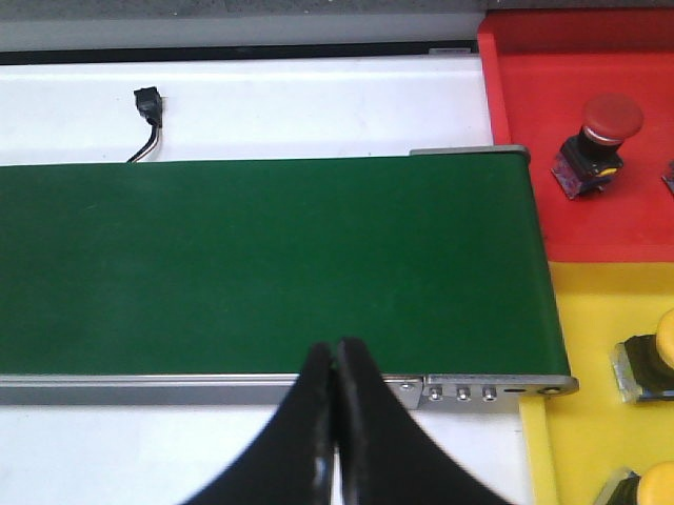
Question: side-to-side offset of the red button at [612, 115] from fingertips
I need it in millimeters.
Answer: right by 177

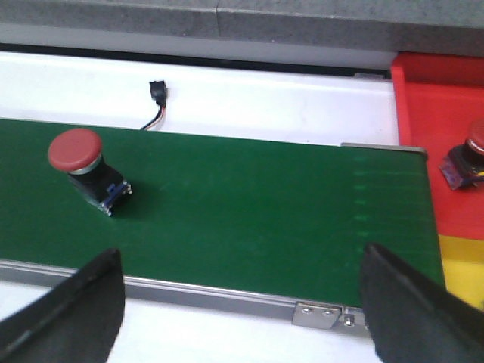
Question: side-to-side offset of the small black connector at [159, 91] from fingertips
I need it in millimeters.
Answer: left by 110

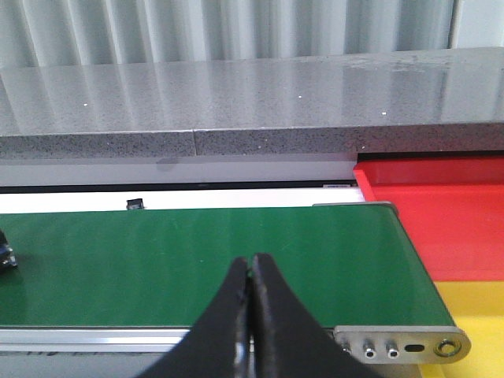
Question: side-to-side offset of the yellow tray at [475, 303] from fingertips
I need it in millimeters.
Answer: right by 183

